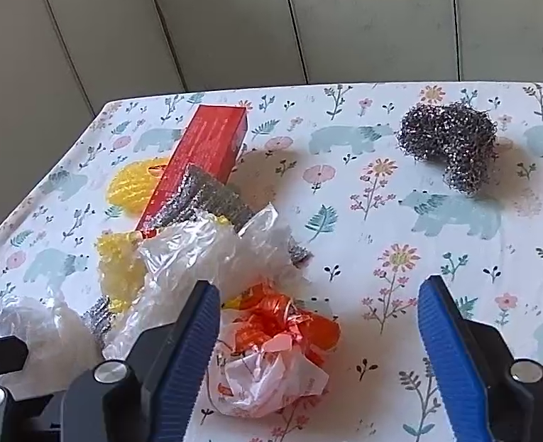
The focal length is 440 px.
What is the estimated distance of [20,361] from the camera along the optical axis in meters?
0.193

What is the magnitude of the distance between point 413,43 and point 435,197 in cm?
82.2

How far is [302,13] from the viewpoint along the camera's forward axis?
98.2 cm

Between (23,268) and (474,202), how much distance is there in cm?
34.4

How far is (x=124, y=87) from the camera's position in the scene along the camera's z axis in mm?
1012

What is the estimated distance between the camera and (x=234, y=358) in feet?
0.583

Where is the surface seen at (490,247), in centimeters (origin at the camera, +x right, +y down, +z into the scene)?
(12.2, 1.7, 22.5)

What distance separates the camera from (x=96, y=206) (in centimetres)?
35.9

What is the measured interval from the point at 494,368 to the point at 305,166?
25.8 cm

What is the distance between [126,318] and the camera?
8.06 inches

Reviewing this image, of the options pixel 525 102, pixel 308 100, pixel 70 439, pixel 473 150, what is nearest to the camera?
pixel 70 439

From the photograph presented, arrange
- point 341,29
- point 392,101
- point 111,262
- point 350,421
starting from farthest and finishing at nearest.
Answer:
point 341,29, point 392,101, point 111,262, point 350,421

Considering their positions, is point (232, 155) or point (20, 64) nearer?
point (232, 155)

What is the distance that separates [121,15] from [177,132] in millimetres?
746

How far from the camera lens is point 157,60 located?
1.121 metres

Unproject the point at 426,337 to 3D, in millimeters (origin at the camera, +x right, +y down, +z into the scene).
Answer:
(41, 32, 110)

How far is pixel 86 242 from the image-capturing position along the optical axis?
1.067 feet

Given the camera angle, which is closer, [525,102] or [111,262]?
[111,262]

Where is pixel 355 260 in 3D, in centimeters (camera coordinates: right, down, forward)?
(4.8, 2.3, 24.8)

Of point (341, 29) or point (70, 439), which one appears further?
point (341, 29)

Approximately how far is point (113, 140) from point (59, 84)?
1.684 feet

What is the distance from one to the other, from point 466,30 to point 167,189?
0.886 m

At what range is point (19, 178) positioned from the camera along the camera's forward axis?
29.63 inches
